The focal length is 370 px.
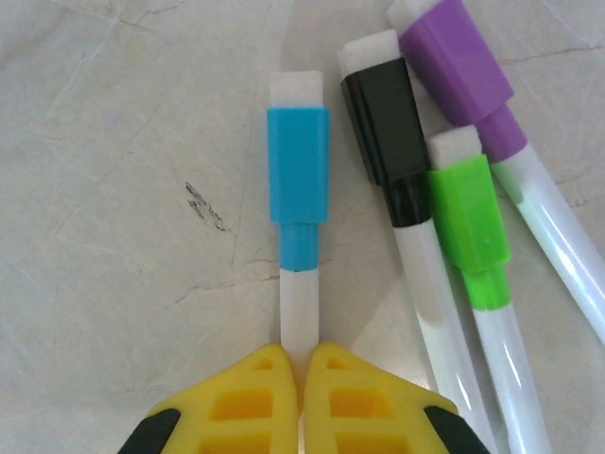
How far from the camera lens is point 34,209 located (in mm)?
87

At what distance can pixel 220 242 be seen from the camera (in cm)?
9.0

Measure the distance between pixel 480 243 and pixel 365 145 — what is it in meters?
0.033

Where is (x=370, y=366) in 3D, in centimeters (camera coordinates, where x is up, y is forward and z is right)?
(-2.9, 7.8, 1.5)

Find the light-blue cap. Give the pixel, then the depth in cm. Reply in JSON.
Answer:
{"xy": [298, 180], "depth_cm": 7.6}

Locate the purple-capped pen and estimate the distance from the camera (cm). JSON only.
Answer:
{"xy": [458, 66], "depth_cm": 7.4}

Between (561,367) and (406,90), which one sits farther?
(561,367)

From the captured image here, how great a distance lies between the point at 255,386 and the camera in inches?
2.79

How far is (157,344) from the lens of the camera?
9.3 centimetres

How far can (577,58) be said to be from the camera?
8.6 centimetres

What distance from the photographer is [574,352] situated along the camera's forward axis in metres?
0.098

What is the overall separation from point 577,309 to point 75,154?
13.1 cm

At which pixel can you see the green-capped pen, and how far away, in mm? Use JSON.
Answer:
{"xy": [468, 227], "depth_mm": 80}

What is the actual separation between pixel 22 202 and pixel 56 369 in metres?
0.042

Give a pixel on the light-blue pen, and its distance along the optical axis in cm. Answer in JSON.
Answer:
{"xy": [299, 307], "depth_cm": 8.3}

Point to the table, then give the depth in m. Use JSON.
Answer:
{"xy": [113, 284], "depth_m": 0.090}

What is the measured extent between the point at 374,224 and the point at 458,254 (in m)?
0.020

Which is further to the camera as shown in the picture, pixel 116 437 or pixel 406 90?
pixel 116 437

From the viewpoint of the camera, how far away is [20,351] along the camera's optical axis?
9.2 cm

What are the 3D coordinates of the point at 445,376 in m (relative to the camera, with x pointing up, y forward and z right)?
(-0.037, 0.092, 0.037)

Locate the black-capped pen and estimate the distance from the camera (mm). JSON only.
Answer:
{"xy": [383, 123], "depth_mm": 76}

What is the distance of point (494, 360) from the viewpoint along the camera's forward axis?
0.090 m
